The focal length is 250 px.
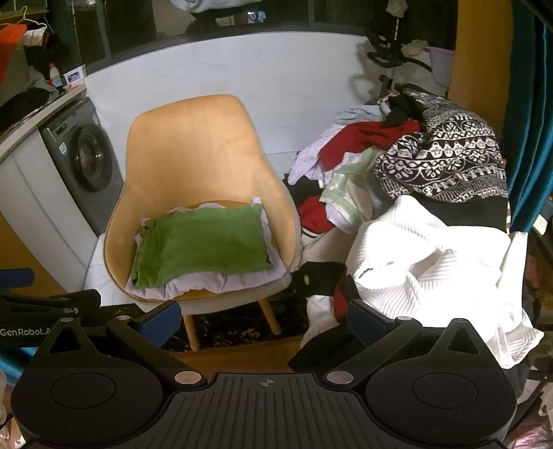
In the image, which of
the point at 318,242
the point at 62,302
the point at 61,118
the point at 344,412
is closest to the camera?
the point at 344,412

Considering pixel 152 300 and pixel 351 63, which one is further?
pixel 351 63

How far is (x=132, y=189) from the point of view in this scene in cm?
76.5

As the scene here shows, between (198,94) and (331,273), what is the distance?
160.1 cm

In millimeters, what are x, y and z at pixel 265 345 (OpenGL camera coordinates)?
(8, -429, -970)

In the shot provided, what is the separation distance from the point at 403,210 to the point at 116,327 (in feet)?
1.344

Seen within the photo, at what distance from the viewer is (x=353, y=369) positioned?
0.058 meters

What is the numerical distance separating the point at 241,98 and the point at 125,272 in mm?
1497

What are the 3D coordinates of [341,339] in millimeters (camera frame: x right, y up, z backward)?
(142, -186, -432)

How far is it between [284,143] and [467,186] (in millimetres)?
1753

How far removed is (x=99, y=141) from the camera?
145.9 centimetres

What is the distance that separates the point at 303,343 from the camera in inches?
20.15

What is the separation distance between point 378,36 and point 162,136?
1.441 metres

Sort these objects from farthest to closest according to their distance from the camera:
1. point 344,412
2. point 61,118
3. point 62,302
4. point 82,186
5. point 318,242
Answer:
point 82,186
point 61,118
point 318,242
point 62,302
point 344,412

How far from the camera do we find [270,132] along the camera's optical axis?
185.3 cm

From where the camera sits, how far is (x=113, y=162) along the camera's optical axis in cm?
169.7

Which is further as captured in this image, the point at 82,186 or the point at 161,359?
the point at 82,186

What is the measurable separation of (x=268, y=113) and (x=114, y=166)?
1.262 m

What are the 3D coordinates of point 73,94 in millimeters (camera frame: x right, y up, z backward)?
(-1248, 942, -1128)

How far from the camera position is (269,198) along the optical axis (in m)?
0.729

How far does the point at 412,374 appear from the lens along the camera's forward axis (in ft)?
0.165

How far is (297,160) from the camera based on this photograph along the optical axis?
2.473ft

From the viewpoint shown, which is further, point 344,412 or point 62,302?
point 62,302
